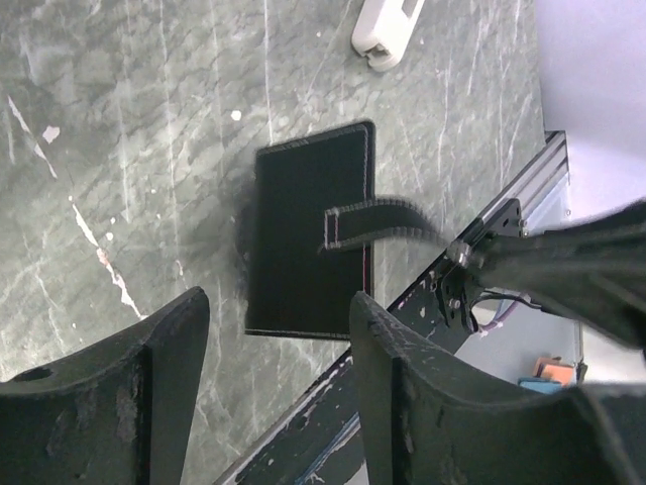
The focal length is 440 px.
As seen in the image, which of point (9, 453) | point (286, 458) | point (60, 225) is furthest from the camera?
point (286, 458)

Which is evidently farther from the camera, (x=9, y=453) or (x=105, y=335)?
(x=105, y=335)

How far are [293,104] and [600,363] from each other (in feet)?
3.28

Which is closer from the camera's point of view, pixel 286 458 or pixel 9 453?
pixel 9 453

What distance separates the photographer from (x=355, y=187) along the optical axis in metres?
0.22

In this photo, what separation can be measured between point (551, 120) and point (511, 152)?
17.2 cm

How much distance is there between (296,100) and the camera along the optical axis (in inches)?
12.51

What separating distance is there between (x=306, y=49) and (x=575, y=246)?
237mm

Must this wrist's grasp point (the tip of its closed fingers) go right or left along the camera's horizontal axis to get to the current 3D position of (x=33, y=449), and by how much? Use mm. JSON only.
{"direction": "left", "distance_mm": 20}

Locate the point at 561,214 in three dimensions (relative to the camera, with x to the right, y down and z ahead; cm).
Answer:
(38.4, -4.5, 72.4)

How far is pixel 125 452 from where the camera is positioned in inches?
2.93

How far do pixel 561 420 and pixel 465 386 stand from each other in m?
0.04

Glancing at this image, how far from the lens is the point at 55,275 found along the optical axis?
22.0cm

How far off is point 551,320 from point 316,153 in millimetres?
682

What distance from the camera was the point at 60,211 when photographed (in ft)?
0.71

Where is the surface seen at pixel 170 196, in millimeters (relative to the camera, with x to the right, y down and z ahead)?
(-93, -28, 259)

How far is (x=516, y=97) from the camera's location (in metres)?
0.56

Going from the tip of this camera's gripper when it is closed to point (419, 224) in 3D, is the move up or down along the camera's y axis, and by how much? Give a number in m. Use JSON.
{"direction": "up", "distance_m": 0.026}

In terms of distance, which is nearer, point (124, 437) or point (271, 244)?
point (124, 437)

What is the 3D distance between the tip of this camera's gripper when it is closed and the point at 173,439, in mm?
58

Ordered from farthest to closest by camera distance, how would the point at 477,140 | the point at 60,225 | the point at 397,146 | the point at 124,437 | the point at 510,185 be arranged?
1. the point at 510,185
2. the point at 477,140
3. the point at 397,146
4. the point at 60,225
5. the point at 124,437

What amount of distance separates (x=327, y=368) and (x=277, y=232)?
0.18m

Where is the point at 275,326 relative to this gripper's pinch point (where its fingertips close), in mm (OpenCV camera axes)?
(-10, 26, 80)

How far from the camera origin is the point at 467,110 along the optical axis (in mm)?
487

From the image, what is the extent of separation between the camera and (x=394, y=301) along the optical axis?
437 mm

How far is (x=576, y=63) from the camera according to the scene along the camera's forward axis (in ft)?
2.05

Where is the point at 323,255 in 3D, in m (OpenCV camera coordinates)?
(0.000, 0.006, 0.218)
